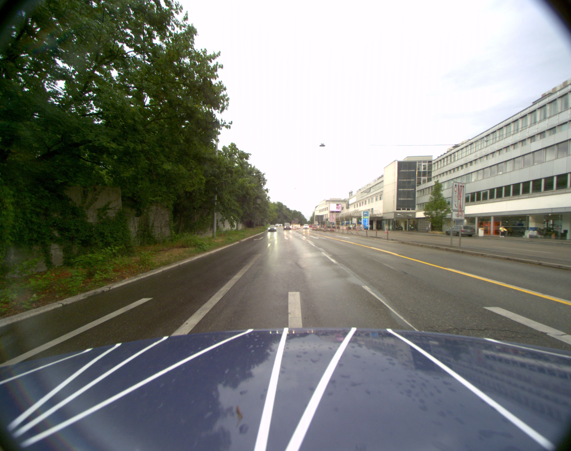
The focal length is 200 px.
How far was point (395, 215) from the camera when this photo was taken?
54.0m

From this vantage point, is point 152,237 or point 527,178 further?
point 527,178

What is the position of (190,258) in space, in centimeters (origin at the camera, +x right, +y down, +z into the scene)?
(-483, 152, 1001)

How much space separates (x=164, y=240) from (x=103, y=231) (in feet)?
17.3

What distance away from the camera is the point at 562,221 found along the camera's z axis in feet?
80.3

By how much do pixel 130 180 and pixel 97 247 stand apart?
16.0 ft

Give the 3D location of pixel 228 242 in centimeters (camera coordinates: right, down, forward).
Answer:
(-498, 127, 1728)

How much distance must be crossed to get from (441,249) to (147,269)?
47.3ft

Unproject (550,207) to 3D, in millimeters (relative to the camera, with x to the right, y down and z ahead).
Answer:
(29555, -2255, 22468)

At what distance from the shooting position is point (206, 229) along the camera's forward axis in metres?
19.3

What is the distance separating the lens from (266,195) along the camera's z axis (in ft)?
141

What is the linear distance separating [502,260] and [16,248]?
17024 mm

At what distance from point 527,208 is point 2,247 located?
41.8m

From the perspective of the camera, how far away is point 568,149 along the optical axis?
829 inches

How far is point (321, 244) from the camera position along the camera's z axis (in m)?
15.3

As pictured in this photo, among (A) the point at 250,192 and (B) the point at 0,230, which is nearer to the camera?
(B) the point at 0,230

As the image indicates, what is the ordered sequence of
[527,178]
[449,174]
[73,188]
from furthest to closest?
1. [449,174]
2. [527,178]
3. [73,188]

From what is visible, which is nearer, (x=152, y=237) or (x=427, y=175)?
(x=152, y=237)

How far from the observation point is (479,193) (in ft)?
122

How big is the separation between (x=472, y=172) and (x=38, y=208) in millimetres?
49602

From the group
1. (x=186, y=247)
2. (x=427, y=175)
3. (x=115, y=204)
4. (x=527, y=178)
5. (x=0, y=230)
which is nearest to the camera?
(x=0, y=230)

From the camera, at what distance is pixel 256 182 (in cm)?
3469

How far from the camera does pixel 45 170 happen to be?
6.13 m
